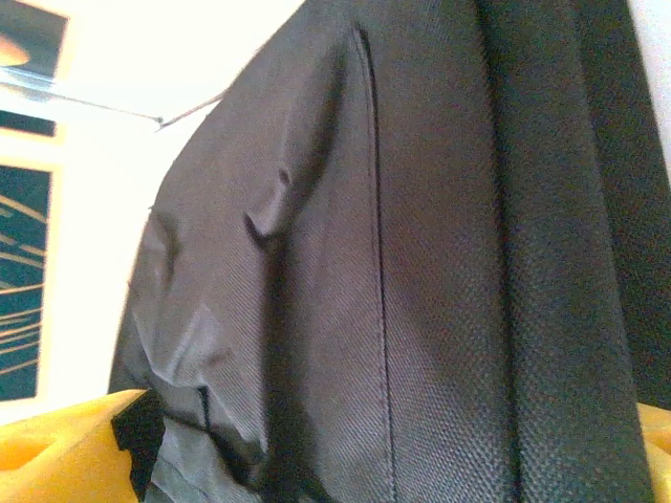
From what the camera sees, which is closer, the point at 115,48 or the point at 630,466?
the point at 630,466

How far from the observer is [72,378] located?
57.5cm

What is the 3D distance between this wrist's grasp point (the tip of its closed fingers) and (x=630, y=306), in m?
0.08

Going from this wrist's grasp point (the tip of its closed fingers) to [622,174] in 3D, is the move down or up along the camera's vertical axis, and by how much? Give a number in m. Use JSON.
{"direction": "up", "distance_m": 0.056}

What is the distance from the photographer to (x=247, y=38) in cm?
31.6

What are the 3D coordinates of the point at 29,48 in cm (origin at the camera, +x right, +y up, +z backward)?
(-30.3, 20.6, -40.7)

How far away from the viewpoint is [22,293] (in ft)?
1.76

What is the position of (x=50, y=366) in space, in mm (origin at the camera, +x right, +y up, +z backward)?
(-388, -151, -560)

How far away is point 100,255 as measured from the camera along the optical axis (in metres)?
0.58

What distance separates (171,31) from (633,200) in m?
0.35

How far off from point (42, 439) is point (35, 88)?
585 mm

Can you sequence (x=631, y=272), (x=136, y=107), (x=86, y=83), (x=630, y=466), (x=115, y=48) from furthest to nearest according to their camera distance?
(x=136, y=107), (x=86, y=83), (x=115, y=48), (x=631, y=272), (x=630, y=466)

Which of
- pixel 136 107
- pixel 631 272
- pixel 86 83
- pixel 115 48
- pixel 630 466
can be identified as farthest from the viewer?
pixel 136 107

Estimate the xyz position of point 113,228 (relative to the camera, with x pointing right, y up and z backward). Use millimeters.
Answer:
(-315, 38, -586)

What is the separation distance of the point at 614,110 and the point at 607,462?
94 mm

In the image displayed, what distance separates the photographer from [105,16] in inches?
12.60

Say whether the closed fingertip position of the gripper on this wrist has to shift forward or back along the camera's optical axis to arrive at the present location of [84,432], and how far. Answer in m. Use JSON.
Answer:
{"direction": "back", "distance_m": 0.023}

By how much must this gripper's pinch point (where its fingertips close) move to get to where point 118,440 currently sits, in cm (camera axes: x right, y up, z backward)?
(-4.3, -0.1, 1.5)

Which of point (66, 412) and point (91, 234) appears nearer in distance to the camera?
point (66, 412)

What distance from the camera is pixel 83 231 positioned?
0.57m

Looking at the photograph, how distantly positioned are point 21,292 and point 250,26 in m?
0.47

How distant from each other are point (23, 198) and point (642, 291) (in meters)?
0.64

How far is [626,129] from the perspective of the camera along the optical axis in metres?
0.11

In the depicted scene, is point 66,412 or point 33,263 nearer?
point 66,412

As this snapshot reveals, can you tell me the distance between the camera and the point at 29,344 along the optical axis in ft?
1.79

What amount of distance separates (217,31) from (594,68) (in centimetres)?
28.9

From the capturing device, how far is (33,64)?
0.45m
